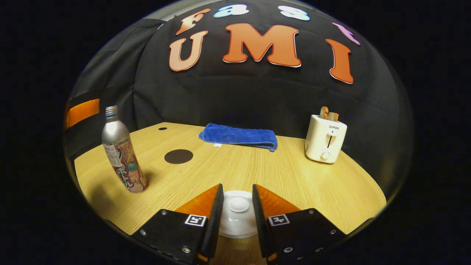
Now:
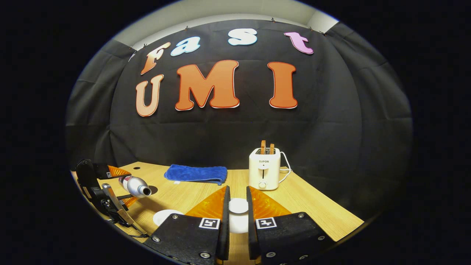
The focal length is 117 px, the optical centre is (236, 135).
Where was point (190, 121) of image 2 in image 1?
[240, 74]
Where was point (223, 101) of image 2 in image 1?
[283, 58]
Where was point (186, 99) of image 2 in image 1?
[237, 52]
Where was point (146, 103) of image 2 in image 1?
[183, 58]
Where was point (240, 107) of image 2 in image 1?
[300, 69]
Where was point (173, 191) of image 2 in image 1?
[216, 157]
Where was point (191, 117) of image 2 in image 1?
[242, 71]
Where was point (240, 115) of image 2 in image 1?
[300, 77]
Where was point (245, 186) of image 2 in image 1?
[300, 156]
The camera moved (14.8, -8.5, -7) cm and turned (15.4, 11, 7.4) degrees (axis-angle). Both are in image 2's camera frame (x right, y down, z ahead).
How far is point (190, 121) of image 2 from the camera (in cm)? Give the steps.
Same point in image 1: (240, 74)
Lens distortion: too large to triangulate
Depth ≈ 61.9 cm
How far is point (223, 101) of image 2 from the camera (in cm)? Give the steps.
Same point in image 1: (283, 58)
Lens distortion: too large to triangulate
Depth ≈ 58.4 cm
